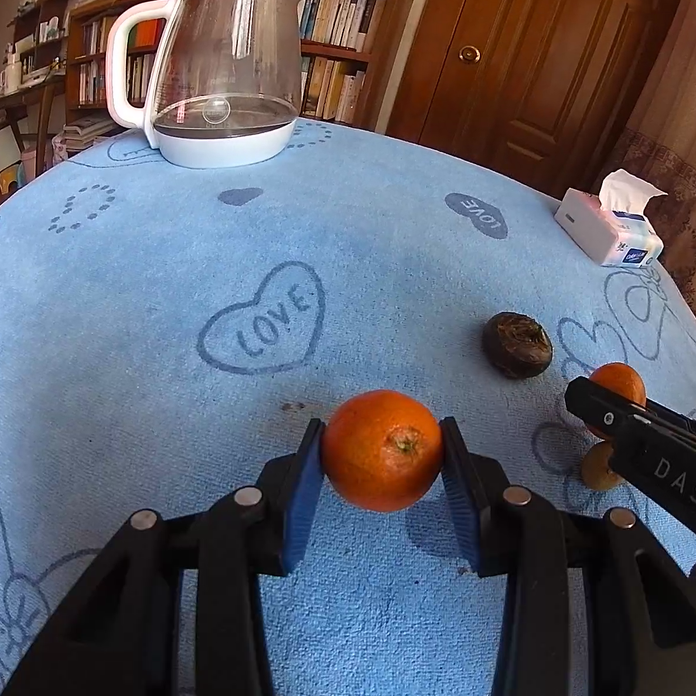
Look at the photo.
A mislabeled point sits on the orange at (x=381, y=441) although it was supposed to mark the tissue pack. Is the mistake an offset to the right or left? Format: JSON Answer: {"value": "left"}
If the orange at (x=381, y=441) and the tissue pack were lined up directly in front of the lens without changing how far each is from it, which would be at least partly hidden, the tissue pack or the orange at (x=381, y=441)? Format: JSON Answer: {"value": "the tissue pack"}
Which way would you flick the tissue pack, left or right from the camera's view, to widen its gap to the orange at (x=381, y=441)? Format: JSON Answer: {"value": "right"}
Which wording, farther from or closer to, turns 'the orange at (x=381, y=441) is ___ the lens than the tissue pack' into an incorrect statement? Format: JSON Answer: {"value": "farther from"}
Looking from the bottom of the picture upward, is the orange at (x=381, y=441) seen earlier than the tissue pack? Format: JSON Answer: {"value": "yes"}
